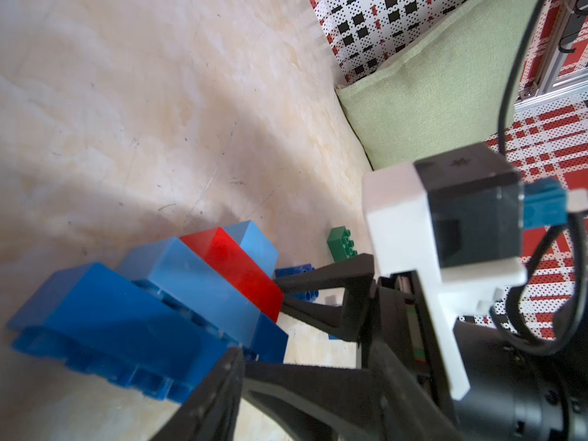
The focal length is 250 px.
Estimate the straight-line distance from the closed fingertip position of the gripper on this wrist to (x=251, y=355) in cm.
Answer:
4.8

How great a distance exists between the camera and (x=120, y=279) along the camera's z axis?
0.084 m

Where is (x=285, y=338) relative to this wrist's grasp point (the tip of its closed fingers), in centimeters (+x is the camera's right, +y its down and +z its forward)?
(-1.0, 1.9, 5.8)

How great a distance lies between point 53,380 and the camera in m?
0.090

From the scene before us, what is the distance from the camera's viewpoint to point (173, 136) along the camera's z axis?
14.8 cm

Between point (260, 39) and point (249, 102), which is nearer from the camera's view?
point (249, 102)

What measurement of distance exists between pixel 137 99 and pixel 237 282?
0.104 metres

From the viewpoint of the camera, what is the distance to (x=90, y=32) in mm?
119

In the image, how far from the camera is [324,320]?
18.1 cm

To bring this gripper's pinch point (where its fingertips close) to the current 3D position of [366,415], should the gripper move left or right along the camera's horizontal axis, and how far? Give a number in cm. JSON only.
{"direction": "right", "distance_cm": 2.4}

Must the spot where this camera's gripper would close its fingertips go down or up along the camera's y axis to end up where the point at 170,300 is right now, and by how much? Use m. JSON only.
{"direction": "up", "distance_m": 0.020}

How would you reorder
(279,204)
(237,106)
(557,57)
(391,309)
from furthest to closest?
(557,57), (279,204), (237,106), (391,309)

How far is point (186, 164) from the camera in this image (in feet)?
0.500

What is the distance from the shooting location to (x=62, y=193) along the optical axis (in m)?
0.100

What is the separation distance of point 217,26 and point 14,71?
15.0cm

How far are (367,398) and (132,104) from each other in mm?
170

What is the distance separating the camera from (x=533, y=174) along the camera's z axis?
0.633 meters

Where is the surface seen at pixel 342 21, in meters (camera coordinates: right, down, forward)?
(0.105, -0.399, 0.522)

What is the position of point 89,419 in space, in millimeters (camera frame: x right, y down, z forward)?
(-75, 69, 96)

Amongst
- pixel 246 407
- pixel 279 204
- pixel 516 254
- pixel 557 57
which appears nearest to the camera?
pixel 516 254

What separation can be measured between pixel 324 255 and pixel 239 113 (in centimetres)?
17.8

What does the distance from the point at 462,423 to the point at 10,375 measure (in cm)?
17.3

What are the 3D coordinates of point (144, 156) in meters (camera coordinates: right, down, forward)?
(-0.076, -0.031, 0.131)

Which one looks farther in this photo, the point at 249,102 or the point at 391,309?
the point at 249,102

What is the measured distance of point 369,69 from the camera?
62.0 cm

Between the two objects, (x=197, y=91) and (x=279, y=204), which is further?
(x=279, y=204)
